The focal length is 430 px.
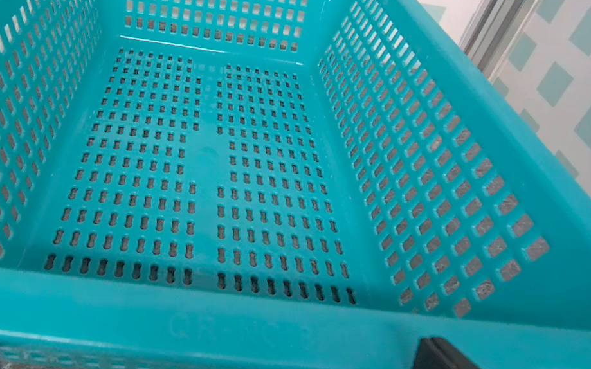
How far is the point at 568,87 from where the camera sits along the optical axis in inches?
17.42

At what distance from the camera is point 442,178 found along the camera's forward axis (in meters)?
0.245

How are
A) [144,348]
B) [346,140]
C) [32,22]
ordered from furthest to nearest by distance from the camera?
[346,140] > [32,22] > [144,348]

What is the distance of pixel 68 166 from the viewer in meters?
0.254

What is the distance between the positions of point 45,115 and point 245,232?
13.9 cm

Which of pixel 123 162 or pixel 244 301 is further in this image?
pixel 123 162

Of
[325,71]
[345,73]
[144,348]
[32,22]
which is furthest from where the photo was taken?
[325,71]

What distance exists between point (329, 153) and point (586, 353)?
219 mm

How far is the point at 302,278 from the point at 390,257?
5.2 cm

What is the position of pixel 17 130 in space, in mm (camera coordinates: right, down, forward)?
(-147, -26, 204)

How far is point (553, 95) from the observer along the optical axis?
1.501 ft

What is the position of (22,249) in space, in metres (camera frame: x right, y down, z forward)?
(-0.142, 0.032, 0.207)

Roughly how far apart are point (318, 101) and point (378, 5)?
0.088m

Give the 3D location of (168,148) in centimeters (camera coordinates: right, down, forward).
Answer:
(-9.0, -2.4, 29.5)

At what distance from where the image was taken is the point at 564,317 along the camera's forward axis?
178 mm

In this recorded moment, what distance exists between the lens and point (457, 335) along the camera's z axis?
0.419 ft

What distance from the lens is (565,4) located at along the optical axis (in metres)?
0.454

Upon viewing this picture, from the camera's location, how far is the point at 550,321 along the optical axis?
0.183 m

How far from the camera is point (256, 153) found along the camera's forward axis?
0.318 metres

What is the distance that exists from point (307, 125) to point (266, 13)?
0.117m

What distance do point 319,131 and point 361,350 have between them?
0.833ft

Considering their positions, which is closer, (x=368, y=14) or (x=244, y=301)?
(x=244, y=301)

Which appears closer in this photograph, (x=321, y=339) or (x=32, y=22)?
(x=321, y=339)
